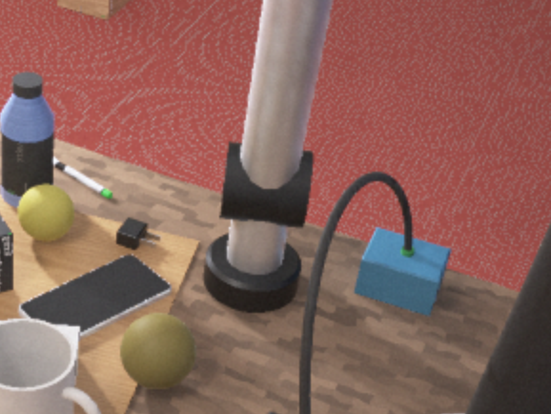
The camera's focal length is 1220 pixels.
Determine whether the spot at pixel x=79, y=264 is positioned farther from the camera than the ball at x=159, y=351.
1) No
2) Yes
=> 2
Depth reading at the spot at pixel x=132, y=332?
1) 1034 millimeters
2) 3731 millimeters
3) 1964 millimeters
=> 1
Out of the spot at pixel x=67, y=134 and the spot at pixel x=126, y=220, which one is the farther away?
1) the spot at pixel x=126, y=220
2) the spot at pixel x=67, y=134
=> 2
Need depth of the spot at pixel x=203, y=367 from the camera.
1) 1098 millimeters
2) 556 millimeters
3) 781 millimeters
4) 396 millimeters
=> 1
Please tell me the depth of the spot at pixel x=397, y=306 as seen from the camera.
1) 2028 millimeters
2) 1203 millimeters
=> 2
